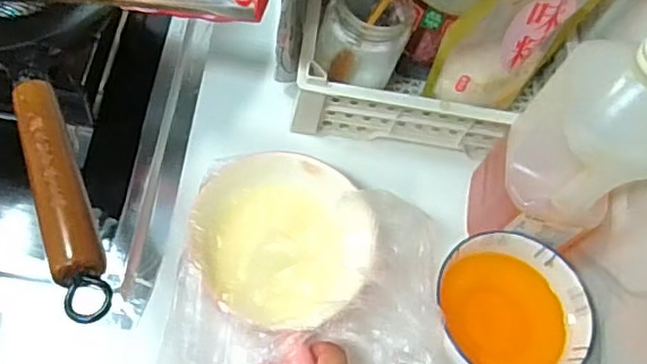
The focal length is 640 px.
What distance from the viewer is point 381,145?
675 mm

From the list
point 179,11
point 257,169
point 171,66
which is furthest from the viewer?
point 171,66

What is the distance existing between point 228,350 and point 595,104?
306mm

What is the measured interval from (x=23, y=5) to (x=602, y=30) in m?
0.529

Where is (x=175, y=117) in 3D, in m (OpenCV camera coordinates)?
(-0.145, -0.063, 0.617)

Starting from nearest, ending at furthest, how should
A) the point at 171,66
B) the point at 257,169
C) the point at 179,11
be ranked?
the point at 179,11
the point at 257,169
the point at 171,66

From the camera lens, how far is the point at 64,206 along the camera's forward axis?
37.5 centimetres

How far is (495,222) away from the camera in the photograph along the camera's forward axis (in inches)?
22.28

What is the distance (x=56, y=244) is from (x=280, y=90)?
348mm

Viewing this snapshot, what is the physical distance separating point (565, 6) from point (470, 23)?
0.079 meters

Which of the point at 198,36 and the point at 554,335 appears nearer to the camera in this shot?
the point at 554,335

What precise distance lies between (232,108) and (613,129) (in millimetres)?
350

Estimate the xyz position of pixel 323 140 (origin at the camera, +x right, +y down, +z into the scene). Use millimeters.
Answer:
(0, -43, 654)

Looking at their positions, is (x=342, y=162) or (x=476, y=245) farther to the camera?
(x=342, y=162)

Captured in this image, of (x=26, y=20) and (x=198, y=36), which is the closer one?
(x=26, y=20)

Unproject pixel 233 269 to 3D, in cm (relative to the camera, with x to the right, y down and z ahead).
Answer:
(-7.0, 6.8, 50.3)

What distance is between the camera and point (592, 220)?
0.524 meters

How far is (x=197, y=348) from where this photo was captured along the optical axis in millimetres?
469

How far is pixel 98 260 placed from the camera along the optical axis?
0.370 metres

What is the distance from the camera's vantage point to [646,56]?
0.409 m

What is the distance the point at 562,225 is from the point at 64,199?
380 millimetres

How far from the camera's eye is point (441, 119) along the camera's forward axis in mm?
608

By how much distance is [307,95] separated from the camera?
1.927 feet
